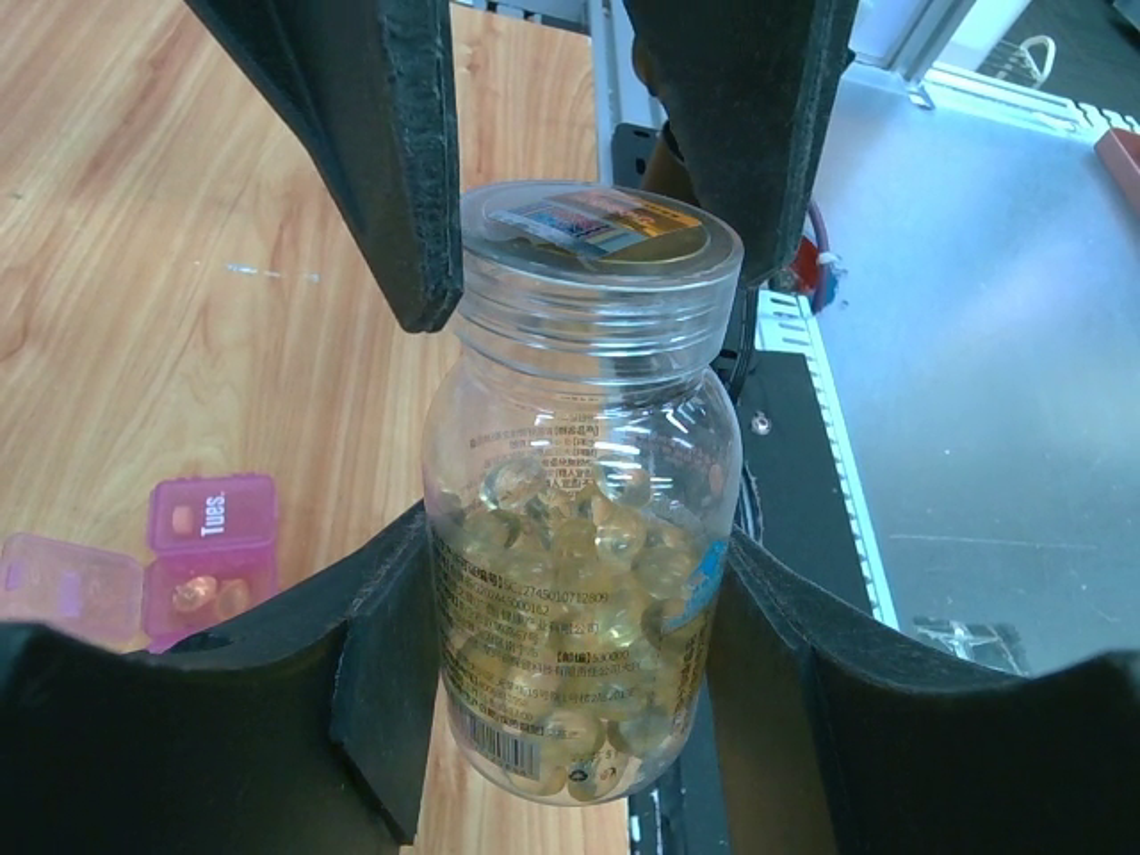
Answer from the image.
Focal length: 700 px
Operator: For my lab report, what is the width of the bottle (centimeters)? Answer in JSON.
Robot: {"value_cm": 4.9}
Operator: Need depth of the bottle from the camera. [centimeters] Answer in JSON.
Robot: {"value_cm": 9.3}
Operator: How long is the bottle, measured along its longest visible side (centimeters)? Answer in JSON.
Robot: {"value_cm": 9.9}
